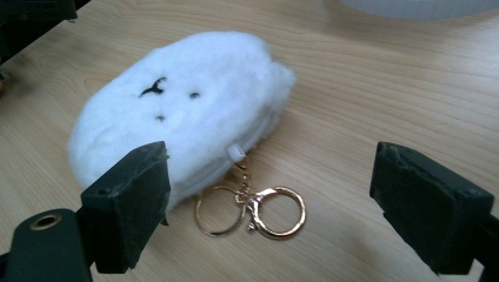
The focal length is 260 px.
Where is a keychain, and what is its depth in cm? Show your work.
Location: (248, 200)
Edge pixels: (214, 187), (285, 238)
Span in pixels = √((285 − 214)² + (238 − 187)²) = 87 px
Actual span ≈ 4.9 cm
Distance from the camera = focal length × actual span ÷ span in pixels = 260 × 4.9 ÷ 87 = 14.6 cm
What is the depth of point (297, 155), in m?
0.15
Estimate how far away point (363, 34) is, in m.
0.20
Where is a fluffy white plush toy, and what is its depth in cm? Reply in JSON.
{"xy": [198, 98], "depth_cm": 16.2}
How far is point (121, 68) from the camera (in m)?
0.24
